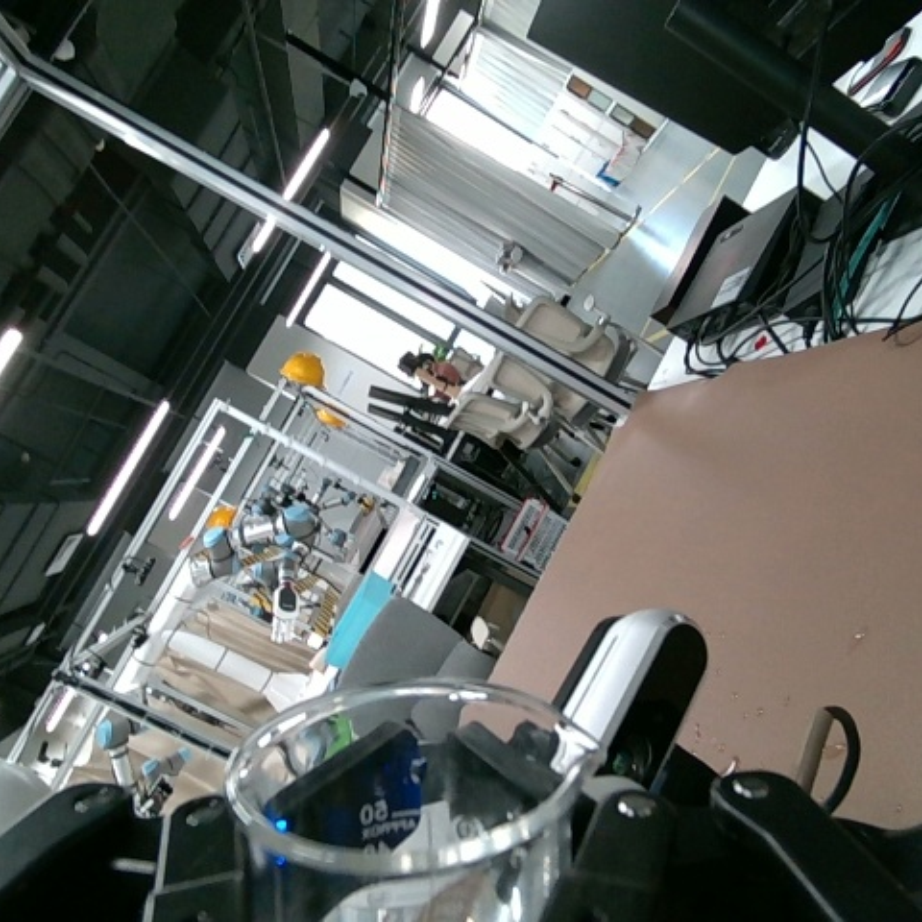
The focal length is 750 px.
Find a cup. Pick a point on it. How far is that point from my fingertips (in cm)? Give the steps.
Where the fingertips would meet: at (437, 735), depth ≈ 16.4 cm
Cup: at (412, 801), depth ≈ 13.4 cm
Forward = object depth − fingertip depth = 13.4 − 16.4 = -3.0 cm
Right of the fingertips ≈ -0.3 cm
Down from the fingertips ≈ 0.1 cm
Distance = √(forward² + right² + down²) = √((-3.0)² + (-0.3)² + 0.1²) = 3.0 cm
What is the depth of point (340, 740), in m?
0.135
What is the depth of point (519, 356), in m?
1.316
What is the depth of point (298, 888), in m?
0.089
